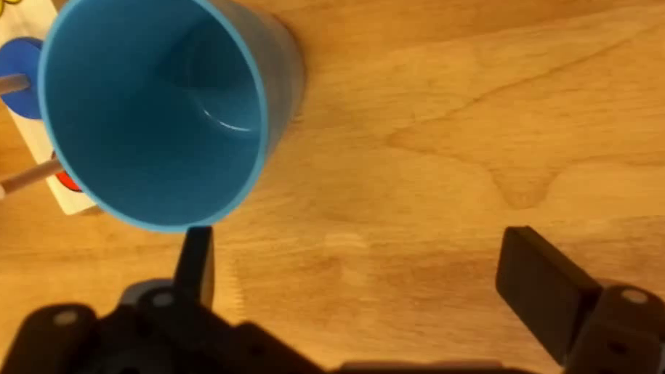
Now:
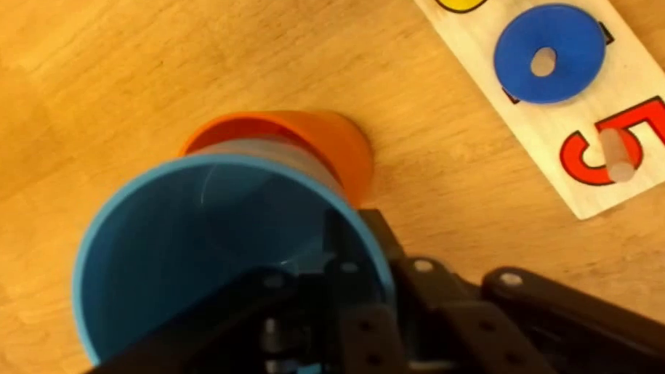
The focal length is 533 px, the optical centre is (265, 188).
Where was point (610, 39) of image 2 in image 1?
hidden
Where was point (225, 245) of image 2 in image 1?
out of view
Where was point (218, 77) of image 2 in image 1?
out of view
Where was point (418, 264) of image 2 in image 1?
on the gripper
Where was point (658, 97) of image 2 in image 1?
hidden
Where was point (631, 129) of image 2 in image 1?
hidden
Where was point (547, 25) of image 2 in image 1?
[23, 55]
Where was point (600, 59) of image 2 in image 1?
hidden
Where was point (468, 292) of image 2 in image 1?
on the gripper
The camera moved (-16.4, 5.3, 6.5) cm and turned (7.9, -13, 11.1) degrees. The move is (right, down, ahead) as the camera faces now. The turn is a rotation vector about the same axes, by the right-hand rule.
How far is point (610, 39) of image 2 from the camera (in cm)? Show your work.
Match in image 1: hidden, so can't triangulate
Depth ≈ 20.0 cm
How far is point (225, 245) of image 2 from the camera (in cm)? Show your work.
Match in image 1: out of view, so can't triangulate
Depth ≈ 20.2 cm
